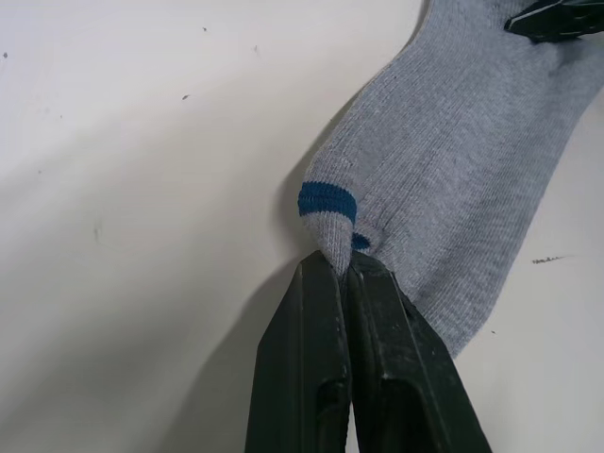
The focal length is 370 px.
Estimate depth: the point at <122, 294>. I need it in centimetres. 9 cm
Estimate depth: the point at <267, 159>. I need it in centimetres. 11 cm
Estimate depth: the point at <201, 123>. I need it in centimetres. 11 cm
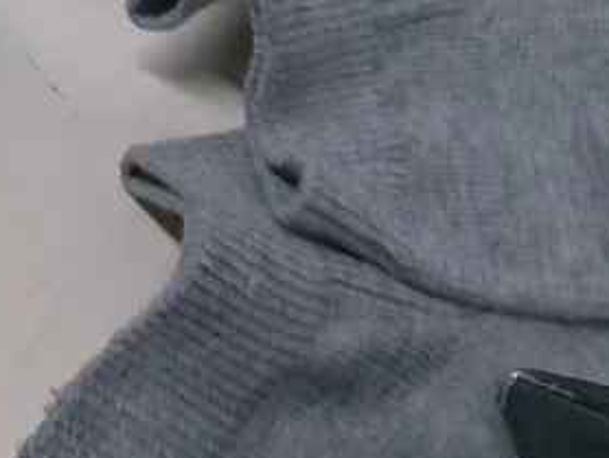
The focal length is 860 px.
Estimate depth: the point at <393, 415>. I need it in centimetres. 10 cm
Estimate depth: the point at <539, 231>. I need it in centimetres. 12 cm
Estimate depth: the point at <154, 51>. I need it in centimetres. 14 cm
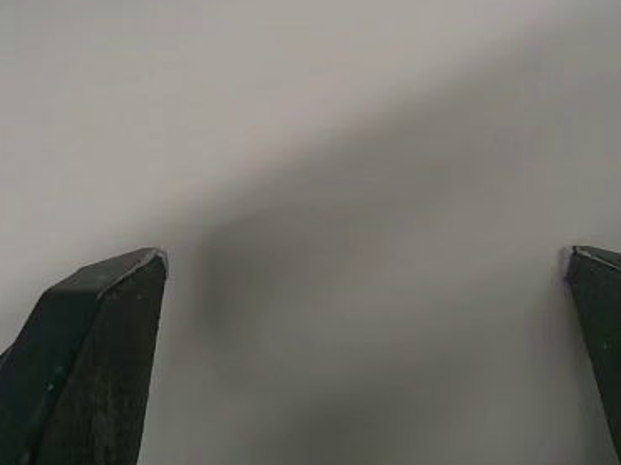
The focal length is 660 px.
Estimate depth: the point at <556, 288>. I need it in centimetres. 11 cm
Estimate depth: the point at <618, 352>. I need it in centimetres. 9 cm
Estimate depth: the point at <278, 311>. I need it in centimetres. 11 cm
